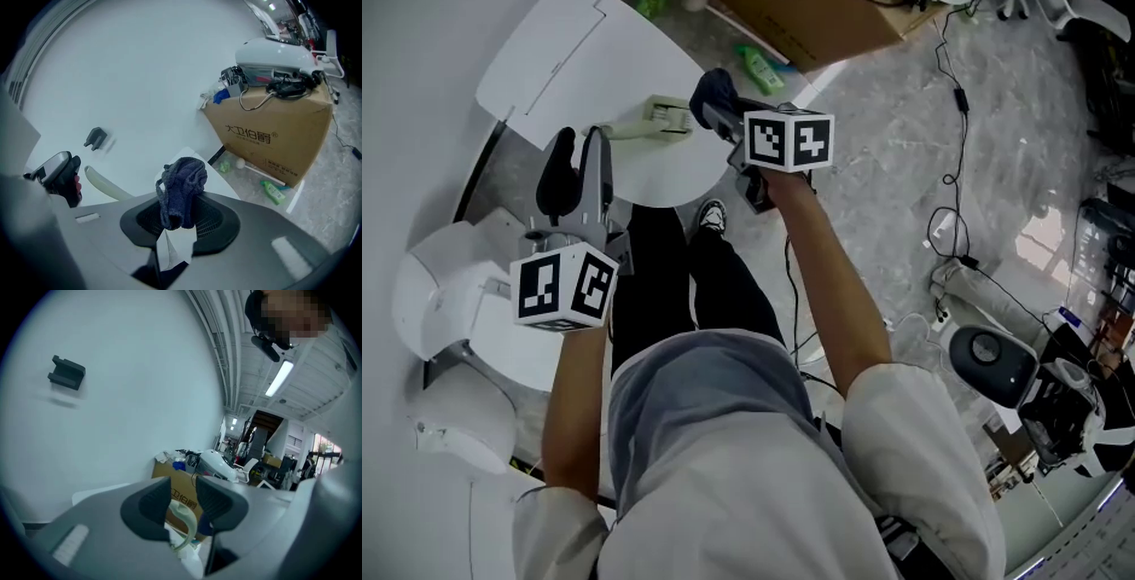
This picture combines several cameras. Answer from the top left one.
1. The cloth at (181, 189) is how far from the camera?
Somewhere near 8.8 cm.
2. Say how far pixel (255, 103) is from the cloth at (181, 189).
Approximately 44.2 cm.
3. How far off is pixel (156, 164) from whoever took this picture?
Close to 77.1 cm.
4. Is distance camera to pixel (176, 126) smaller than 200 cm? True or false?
true
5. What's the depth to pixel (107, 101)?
The camera is 46.8 cm from pixel (107, 101).
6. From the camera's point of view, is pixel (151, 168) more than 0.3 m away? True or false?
true
